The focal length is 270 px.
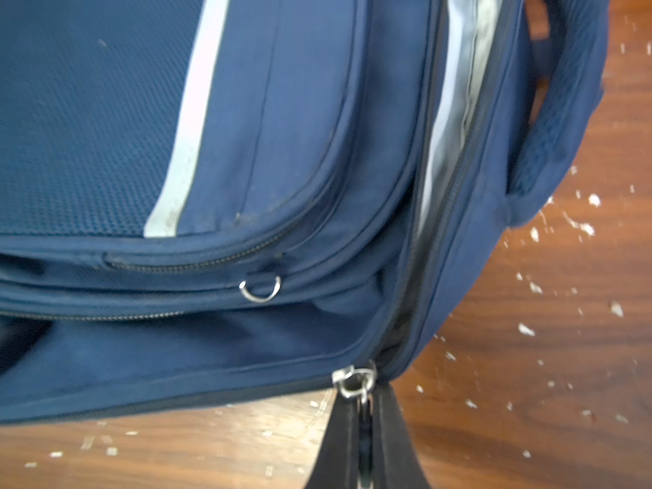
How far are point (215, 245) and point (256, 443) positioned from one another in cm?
14.4

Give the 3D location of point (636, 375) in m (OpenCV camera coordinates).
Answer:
(0.159, 0.063, 0.128)

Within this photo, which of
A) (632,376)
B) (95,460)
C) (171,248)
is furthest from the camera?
(95,460)

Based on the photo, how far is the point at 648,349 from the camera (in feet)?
0.424

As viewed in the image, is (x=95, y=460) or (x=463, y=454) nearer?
(x=463, y=454)

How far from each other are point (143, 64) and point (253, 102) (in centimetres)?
5.2

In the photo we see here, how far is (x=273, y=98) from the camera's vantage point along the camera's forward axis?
3.45 inches

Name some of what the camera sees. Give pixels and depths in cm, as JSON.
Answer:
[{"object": "silver slider", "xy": [351, 378], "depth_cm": 8.6}]

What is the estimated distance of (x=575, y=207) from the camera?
156 millimetres

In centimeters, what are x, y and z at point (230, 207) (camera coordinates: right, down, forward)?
(-2.7, -1.0, 8.1)

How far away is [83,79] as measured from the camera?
113mm

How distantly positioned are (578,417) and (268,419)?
0.169 m

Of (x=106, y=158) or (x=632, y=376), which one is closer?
(x=106, y=158)

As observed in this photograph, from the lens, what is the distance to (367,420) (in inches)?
3.01

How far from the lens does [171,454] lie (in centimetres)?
17.9

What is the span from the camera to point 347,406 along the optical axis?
8.2cm

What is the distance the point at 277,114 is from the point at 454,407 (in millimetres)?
164

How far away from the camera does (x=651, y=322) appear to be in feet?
0.433
